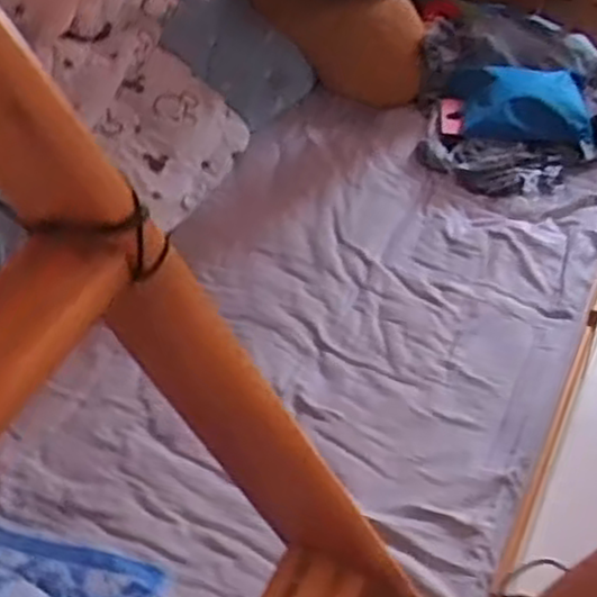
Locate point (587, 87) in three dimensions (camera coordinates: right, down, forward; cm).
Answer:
(63.7, -46.6, 184.5)

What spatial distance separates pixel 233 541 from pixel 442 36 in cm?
125.1

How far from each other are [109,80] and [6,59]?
1.413 metres

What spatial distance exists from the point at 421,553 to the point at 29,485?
61.8cm

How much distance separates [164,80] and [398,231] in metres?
0.623

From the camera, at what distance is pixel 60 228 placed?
19.82 inches

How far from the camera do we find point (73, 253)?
500mm

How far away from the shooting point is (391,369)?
1.476m

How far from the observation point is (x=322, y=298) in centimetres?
159.6

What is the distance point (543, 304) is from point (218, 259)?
2.073 feet

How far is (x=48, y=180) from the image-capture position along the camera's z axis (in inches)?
19.40

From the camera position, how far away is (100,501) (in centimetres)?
132.3

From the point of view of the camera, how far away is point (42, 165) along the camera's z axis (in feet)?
1.594

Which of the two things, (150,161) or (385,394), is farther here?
(150,161)

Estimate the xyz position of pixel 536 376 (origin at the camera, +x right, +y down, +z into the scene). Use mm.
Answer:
(411, 134, 1452)

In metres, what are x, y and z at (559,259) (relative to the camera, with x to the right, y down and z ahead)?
(0.500, -0.075, 1.609)

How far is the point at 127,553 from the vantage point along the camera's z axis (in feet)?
4.069

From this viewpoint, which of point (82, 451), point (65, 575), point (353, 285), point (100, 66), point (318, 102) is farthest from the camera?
point (318, 102)

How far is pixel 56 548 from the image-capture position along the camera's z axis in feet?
4.117

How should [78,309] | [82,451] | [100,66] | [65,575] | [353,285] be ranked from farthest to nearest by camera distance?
1. [100,66]
2. [353,285]
3. [82,451]
4. [65,575]
5. [78,309]

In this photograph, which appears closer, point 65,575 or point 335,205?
point 65,575

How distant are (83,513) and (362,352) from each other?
0.535 metres

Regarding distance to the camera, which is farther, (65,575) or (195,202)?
(195,202)
